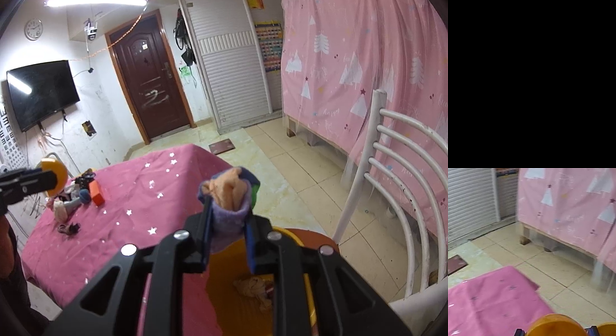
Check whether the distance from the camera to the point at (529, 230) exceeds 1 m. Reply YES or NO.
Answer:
YES
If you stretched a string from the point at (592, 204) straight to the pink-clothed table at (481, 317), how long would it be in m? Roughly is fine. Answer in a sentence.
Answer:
Measured point to point, the point at (592, 204) and the pink-clothed table at (481, 317) are 1.2 m apart.
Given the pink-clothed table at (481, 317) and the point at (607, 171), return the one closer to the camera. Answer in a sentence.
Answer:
Of the two, the pink-clothed table at (481, 317) and the point at (607, 171), the one nearest the camera is the pink-clothed table at (481, 317).
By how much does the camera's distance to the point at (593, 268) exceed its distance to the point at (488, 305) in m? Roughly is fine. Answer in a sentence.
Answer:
Along the optical axis, the point at (593, 268) is offset behind the point at (488, 305) by 1.2 m.
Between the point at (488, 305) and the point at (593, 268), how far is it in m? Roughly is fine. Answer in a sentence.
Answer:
A straight line from the point at (593, 268) to the point at (488, 305) would be 1.3 m long.
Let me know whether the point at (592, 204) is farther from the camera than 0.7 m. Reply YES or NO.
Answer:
YES
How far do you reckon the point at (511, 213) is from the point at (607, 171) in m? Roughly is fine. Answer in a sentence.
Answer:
The distance of the point at (511, 213) from the point at (607, 171) is about 1.5 m.
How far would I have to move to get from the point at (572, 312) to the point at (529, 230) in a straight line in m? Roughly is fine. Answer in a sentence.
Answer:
The distance from the point at (572, 312) to the point at (529, 230) is 1.0 m.
